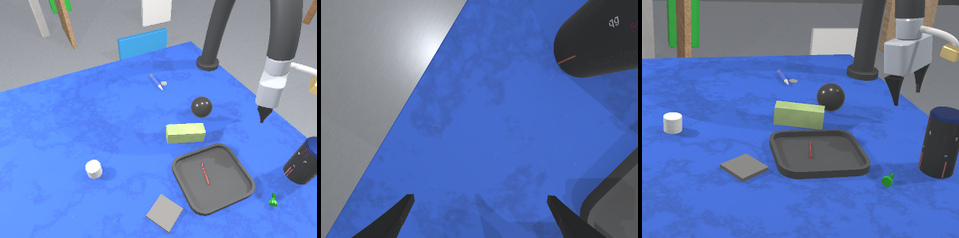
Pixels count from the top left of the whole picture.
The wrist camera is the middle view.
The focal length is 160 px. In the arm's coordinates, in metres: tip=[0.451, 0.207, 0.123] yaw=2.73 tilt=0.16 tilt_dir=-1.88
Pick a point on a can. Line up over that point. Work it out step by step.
Can: pixel (599, 39)
Spot straight below the gripper: (481, 158)
Error right in the picture: about 0.078 m
Error up in the picture: about 0.113 m
Picture right, in the arm's axes = (cos(yaw), sin(yaw)) = (cos(2.73), sin(2.73)) = (-0.916, 0.400)
Picture up, in the arm's axes = (-sin(yaw), cos(yaw)) = (-0.400, -0.916)
Move = error right * picture right + error up * picture up = 0.078 * (-0.916, 0.400) + 0.113 * (-0.400, -0.916) = (-0.117, -0.072) m
New position = tip + move = (0.451, 0.207) + (-0.117, -0.072) = (0.334, 0.135) m
Distance to move = sqrt((-0.117)^2 + (-0.072)^2) = 0.137 m
Lined up already (within 0.02 m)? 0.137 >= 0.02, so no
